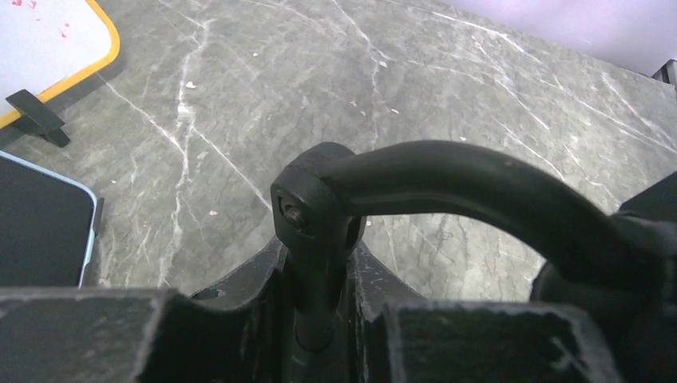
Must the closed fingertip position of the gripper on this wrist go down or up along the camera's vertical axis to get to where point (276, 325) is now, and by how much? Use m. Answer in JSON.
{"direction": "down", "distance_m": 0.019}

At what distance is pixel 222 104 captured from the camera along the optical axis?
0.982 ft

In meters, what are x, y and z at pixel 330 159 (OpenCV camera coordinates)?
(-0.002, -0.008, 0.083)

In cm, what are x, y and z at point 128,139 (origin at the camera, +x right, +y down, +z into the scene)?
(-16.1, -4.2, 26.4)

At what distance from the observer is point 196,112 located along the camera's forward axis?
29.0cm

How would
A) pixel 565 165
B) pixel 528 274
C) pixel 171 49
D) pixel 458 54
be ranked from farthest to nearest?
pixel 458 54 → pixel 171 49 → pixel 565 165 → pixel 528 274

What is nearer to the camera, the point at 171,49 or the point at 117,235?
the point at 117,235

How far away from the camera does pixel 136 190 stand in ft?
0.78

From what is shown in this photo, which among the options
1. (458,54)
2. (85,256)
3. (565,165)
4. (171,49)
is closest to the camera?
(85,256)

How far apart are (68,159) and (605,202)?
0.42 meters

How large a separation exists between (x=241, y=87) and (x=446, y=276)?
0.782ft

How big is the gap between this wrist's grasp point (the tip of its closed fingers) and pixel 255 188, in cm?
11.8

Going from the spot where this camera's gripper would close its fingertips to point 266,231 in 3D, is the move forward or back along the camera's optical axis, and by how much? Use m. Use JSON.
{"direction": "forward", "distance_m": 0.083}

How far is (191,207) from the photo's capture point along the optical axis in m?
0.24

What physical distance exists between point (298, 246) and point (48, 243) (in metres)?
0.16

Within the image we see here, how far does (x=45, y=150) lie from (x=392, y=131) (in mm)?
268

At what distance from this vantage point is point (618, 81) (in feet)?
1.35

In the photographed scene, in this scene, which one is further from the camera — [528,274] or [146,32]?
[146,32]

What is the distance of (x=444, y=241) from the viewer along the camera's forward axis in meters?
0.25

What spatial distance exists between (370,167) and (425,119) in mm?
271

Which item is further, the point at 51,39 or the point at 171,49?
the point at 171,49

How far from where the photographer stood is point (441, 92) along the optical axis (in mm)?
351

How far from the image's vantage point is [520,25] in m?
0.50

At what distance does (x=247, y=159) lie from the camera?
10.54 inches

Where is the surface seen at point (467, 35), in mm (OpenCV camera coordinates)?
(163, -199, 431)

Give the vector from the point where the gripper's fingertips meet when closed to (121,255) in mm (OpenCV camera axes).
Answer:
(-127, 21, 61)

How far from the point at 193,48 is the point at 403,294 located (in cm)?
35.0
